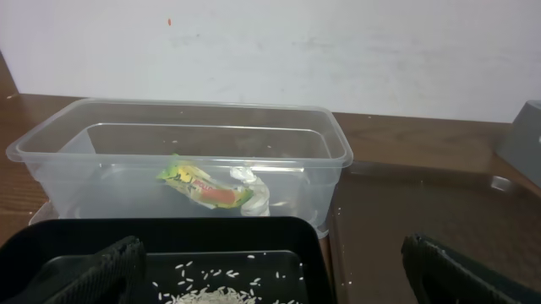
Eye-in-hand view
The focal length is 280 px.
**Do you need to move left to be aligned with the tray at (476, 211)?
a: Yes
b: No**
b

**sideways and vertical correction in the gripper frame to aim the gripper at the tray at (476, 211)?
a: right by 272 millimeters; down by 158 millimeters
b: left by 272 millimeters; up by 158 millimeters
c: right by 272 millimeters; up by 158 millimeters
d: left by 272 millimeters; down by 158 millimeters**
a

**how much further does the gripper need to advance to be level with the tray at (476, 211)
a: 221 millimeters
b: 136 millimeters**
a

